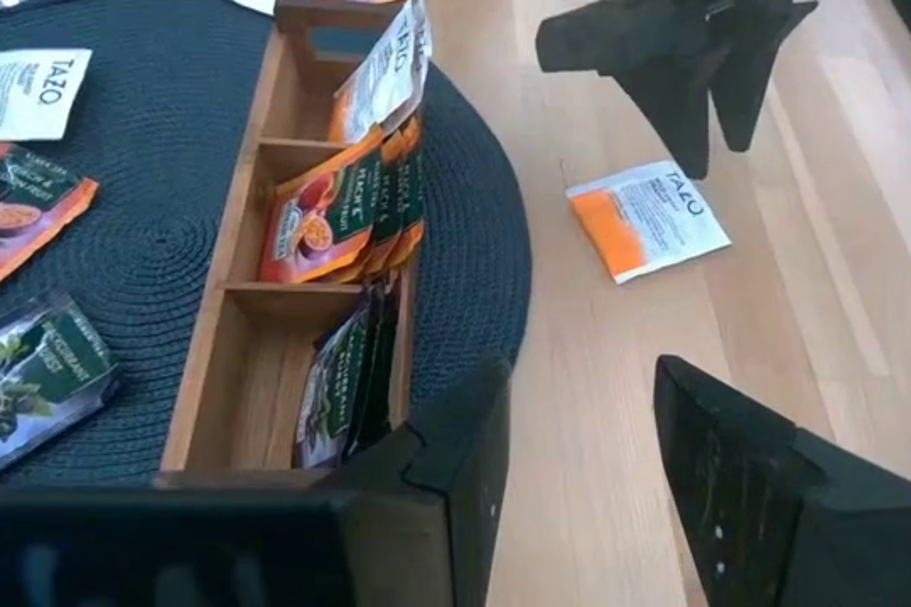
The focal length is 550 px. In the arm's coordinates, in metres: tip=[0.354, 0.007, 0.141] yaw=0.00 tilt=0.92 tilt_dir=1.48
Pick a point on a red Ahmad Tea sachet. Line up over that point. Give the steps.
Red Ahmad Tea sachet: pixel (43, 194)
Where the gripper would land: (514, 523)
Error right in the picture ≈ -0.243 m
Error up in the picture ≈ 0.145 m
Picture right, in the arm's axes = (cos(yaw), sin(yaw)) = (cos(0.00), sin(0.00)) = (1.000, 0.000)
Picture up, in the arm's axes = (-sin(yaw), cos(yaw)) = (0.000, 1.000)
Move = error right · picture right + error up · picture up = -0.243 · (1.000, 0.000) + 0.145 · (0.000, 1.000) = (-0.243, 0.145) m
Target = tip + move = (0.354, 0.007) + (-0.243, 0.145) = (0.111, 0.152) m
Distance to move = √((-0.243)² + 0.145²) = 0.283 m
Lined up before moving (within 0.02 m)? 0.283 ≥ 0.02, so no
